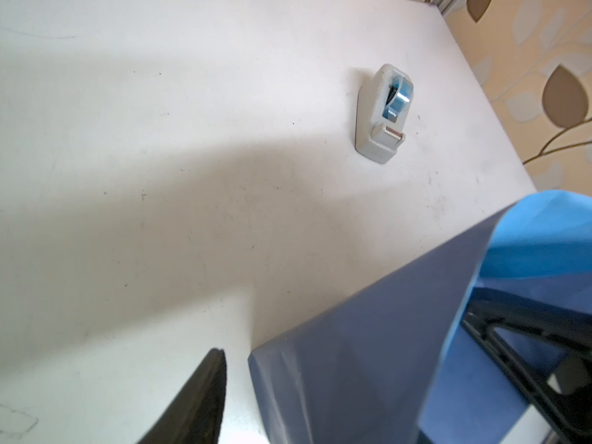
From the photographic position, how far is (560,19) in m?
0.481

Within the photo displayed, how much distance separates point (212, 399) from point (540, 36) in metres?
0.775

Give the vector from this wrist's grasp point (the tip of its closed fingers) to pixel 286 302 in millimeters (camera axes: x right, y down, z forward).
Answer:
(-5, 23, 146)

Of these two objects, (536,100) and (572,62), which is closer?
(572,62)

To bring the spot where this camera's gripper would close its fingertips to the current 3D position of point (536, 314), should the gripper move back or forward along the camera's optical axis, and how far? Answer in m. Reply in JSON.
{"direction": "forward", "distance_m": 0.040}

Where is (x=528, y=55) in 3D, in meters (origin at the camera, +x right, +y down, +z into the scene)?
(0.477, -0.321, 0.526)

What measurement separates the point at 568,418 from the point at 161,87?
0.390 m

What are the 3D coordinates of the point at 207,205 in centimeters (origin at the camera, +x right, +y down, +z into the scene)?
(-8.7, -1.5, 23.8)

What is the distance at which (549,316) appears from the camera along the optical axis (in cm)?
13.0

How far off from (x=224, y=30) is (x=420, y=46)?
0.400 meters

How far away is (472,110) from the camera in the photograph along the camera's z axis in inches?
19.80

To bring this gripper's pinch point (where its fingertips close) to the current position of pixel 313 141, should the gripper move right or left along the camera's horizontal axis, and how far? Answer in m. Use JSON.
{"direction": "right", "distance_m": 0.026}

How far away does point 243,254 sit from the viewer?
237 millimetres

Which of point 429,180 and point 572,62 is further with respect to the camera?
point 572,62

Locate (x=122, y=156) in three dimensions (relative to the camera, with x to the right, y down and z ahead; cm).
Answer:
(-16.0, -5.6, 22.0)

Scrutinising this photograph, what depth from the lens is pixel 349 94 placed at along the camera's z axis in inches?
14.48

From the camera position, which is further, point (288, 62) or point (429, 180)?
point (429, 180)

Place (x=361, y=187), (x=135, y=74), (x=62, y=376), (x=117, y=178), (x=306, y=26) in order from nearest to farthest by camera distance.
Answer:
(x=62, y=376) → (x=117, y=178) → (x=135, y=74) → (x=361, y=187) → (x=306, y=26)

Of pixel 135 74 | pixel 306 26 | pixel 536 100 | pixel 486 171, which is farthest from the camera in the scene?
pixel 536 100

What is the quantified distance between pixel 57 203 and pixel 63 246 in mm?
34

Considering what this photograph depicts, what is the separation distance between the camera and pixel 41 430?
153mm

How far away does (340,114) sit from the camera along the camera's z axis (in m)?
0.348

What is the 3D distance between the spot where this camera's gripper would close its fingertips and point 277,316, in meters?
0.144

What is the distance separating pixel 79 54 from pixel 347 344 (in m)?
0.333

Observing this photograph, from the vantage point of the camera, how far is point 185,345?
19.8 cm

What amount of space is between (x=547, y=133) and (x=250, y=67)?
616 millimetres

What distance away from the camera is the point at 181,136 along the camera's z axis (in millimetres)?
248
